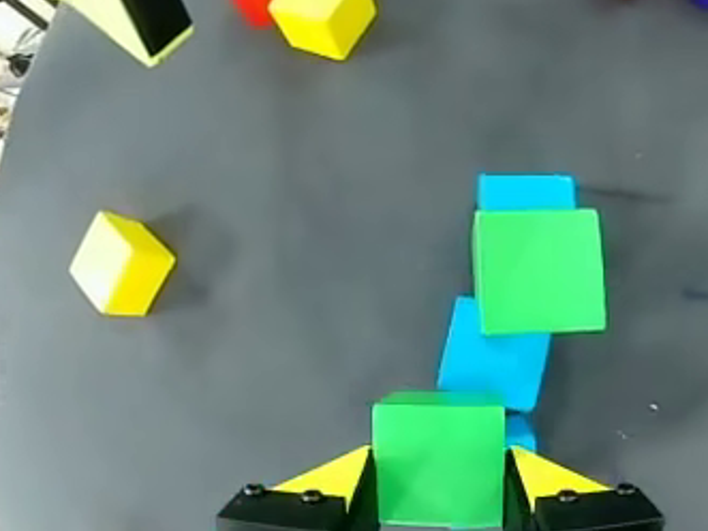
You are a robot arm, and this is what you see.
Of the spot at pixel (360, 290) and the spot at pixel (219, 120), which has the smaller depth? the spot at pixel (360, 290)
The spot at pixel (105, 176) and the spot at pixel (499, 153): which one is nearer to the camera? the spot at pixel (499, 153)
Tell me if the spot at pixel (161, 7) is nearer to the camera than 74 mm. no
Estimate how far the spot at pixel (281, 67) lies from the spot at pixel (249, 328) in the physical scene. 114 mm
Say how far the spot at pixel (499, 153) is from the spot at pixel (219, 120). 124 mm
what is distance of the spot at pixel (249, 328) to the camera 177 mm
